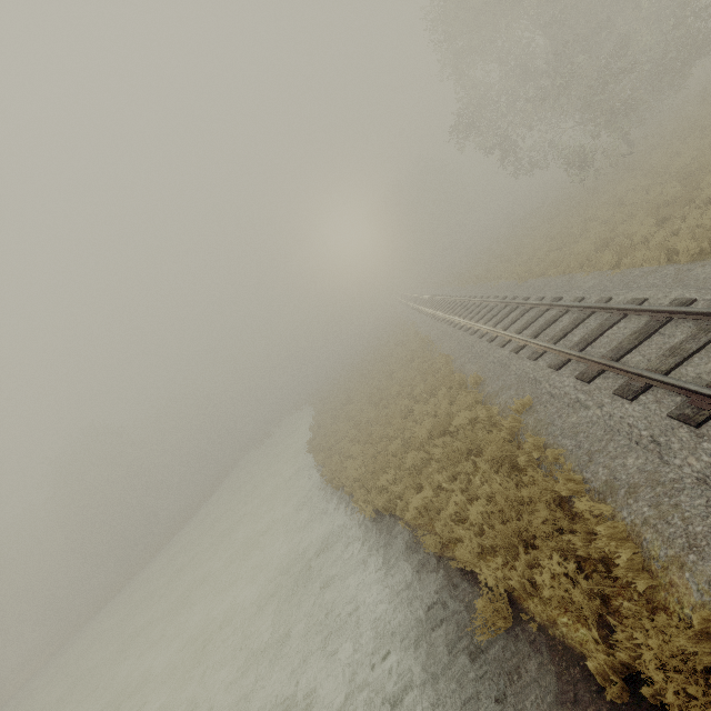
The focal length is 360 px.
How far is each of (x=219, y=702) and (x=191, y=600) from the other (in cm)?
1094

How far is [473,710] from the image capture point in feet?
15.9

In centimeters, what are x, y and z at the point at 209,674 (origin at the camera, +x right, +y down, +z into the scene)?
(-463, 1011, 1126)

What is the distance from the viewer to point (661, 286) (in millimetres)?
8359

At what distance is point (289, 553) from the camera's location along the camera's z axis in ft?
45.2

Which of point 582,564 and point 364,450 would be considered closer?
point 582,564

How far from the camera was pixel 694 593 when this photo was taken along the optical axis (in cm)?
371

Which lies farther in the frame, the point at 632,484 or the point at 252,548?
the point at 252,548

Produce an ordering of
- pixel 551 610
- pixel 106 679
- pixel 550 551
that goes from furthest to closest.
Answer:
pixel 106 679, pixel 550 551, pixel 551 610

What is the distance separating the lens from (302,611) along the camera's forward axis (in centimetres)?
998

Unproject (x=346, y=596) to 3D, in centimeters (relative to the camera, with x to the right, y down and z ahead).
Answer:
(-24, 609, 900)

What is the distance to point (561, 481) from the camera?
5.77 meters

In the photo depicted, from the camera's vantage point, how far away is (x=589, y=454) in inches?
235

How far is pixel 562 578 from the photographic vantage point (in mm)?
4824

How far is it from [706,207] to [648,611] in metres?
12.2

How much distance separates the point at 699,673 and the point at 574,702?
1.44 meters

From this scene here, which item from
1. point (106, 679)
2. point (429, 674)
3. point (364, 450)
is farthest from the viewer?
point (106, 679)

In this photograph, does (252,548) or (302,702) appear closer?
(302,702)

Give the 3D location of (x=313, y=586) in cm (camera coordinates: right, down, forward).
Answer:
(-124, 685, 1057)

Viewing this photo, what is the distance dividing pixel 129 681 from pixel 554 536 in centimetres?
2108
